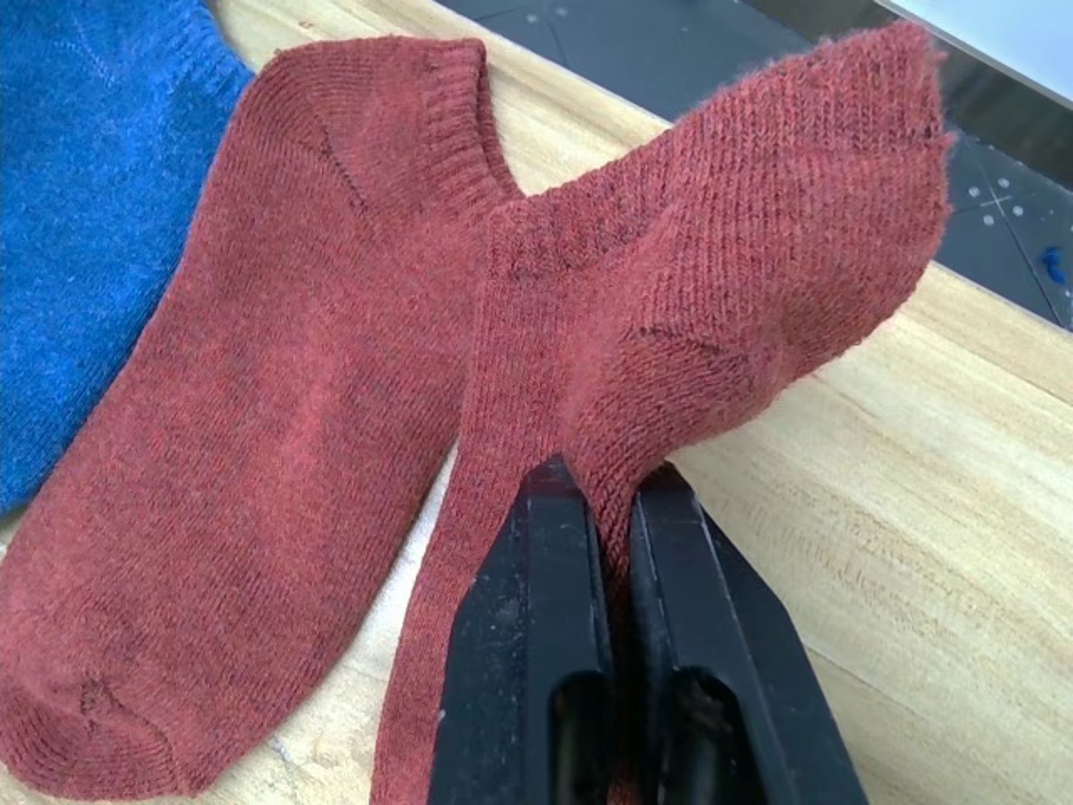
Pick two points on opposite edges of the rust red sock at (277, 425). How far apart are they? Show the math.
Real span ≈ 7.7 cm
Endpoints: (134, 351), (420, 499)
Span in pixels = √((420 - 134)² + (499 - 351)²) = 322 px
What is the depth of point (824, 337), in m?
0.079
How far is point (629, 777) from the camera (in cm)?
6.7
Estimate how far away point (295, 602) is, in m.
0.139
